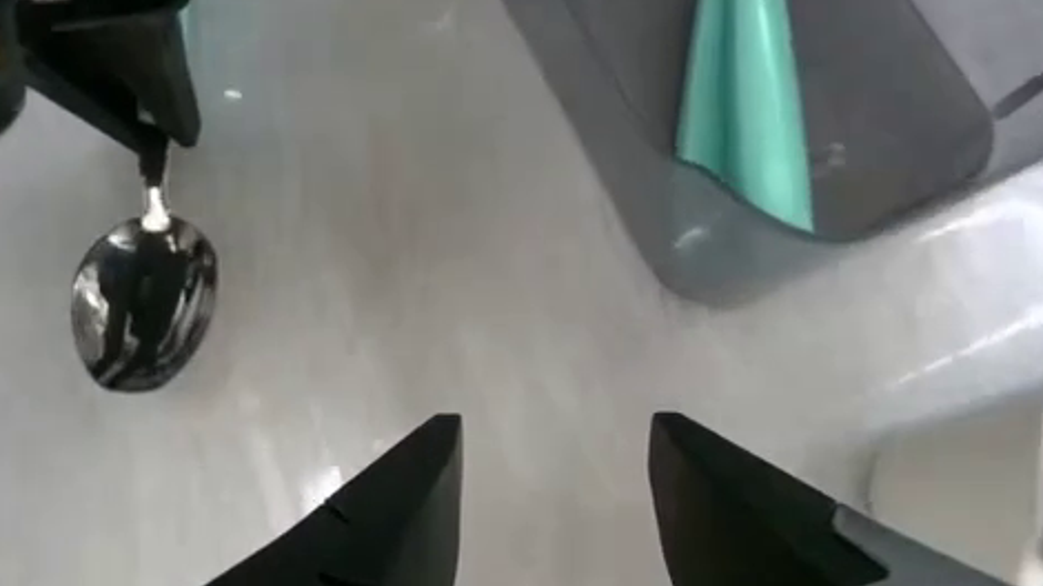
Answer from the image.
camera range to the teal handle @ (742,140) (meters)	0.210
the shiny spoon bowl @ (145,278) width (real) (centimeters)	4.9
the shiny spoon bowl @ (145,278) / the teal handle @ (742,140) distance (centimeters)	17.7
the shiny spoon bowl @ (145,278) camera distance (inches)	8.2
